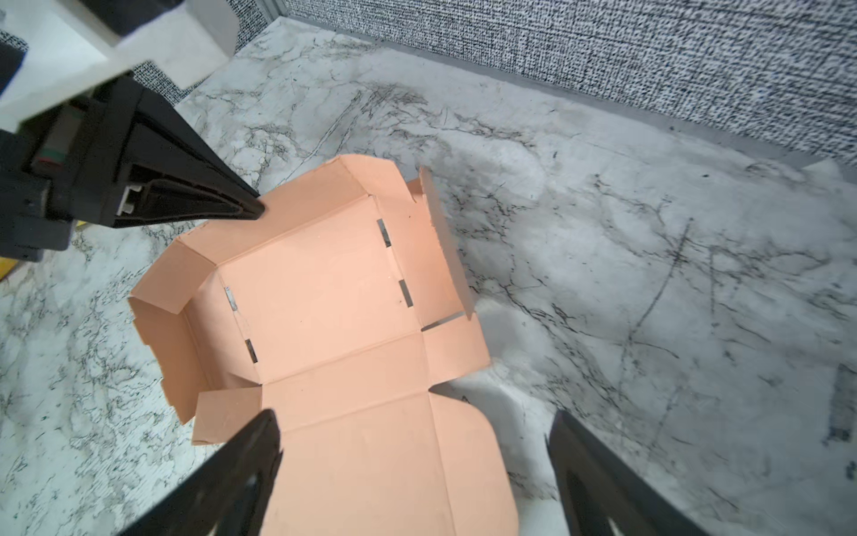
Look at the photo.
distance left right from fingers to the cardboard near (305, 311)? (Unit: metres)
left: 0.089 metres
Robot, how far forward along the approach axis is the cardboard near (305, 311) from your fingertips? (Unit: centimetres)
12.8 centimetres
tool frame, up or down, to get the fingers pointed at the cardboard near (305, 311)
down
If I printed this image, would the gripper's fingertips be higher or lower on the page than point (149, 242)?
lower
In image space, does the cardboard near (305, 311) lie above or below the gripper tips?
above
